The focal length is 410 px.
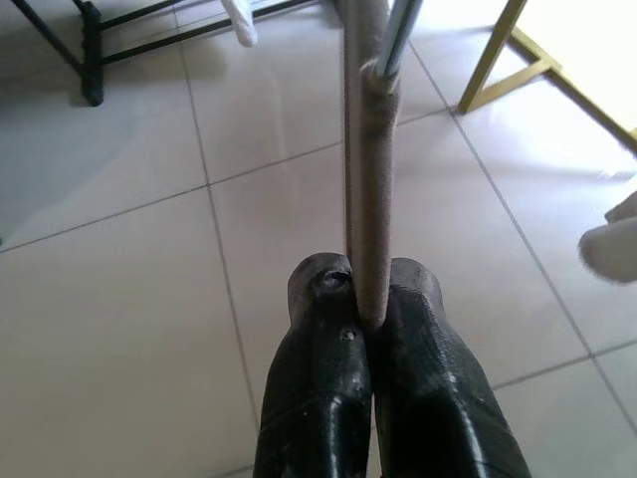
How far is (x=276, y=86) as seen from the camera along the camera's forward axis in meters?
0.932

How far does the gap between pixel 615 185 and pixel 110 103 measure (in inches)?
44.04

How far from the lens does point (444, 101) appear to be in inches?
33.88

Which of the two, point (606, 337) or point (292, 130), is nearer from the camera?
point (606, 337)

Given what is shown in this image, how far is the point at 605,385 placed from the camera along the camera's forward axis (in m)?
0.625

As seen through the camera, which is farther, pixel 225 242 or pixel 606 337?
pixel 225 242

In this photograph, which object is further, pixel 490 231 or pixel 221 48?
pixel 221 48

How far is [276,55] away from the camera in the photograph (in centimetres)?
97.2

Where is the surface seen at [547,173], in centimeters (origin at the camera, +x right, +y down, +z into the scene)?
(43.7, -12.8, 76.9)

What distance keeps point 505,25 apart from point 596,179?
336 millimetres

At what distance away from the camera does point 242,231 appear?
80.6cm

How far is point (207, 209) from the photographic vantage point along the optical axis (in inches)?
32.81

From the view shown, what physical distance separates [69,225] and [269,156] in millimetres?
457

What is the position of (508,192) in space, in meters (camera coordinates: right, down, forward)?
(0.357, -0.090, 0.764)

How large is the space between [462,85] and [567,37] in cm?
26.8

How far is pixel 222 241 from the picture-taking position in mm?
803

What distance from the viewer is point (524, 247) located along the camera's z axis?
72.0 centimetres
